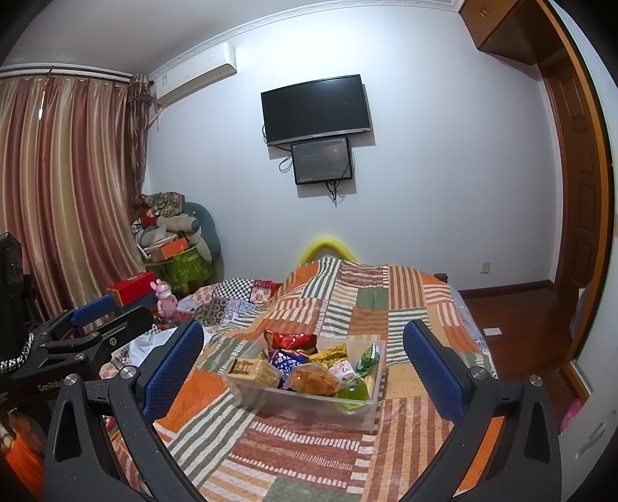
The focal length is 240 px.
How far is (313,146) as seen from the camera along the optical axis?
146.8 cm

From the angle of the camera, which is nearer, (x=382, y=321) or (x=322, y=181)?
(x=382, y=321)

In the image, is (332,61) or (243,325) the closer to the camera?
(243,325)

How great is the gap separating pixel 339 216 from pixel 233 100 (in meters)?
1.257

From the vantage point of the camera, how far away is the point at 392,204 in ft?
5.018

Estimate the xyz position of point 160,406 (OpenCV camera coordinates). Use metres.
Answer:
(-0.054, 0.058, 0.066)

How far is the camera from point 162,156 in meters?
1.856

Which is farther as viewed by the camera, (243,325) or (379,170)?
(379,170)

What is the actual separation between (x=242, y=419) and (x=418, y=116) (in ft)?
5.897

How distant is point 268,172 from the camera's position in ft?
5.501

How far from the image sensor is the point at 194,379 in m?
0.450

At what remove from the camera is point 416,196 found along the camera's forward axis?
4.811ft

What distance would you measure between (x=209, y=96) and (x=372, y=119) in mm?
1338

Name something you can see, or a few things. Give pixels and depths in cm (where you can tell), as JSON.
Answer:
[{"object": "striped patchwork quilt", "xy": [293, 455], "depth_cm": 24.8}, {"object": "red chip bag", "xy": [289, 339], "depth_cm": 44.6}, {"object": "blue packet", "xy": [287, 360], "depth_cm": 37.0}, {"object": "green jelly cup", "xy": [350, 390], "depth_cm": 29.9}, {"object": "wrapped pastry", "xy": [312, 378], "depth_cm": 30.1}, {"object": "clear plastic bin", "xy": [309, 401]}]

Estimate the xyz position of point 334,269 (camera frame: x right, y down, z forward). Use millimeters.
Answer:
(122, 48, 892)

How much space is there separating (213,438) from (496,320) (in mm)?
1779

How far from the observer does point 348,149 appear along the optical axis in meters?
1.423

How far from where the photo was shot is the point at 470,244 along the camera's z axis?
1.450 metres
